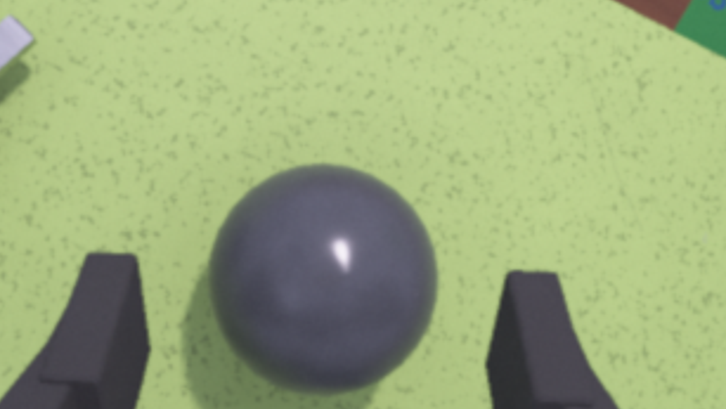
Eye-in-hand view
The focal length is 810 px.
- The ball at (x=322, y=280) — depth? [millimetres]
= 131
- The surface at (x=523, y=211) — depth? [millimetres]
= 186
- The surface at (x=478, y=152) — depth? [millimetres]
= 185
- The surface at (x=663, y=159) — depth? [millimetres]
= 196
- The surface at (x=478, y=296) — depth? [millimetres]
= 182
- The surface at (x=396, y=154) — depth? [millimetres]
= 180
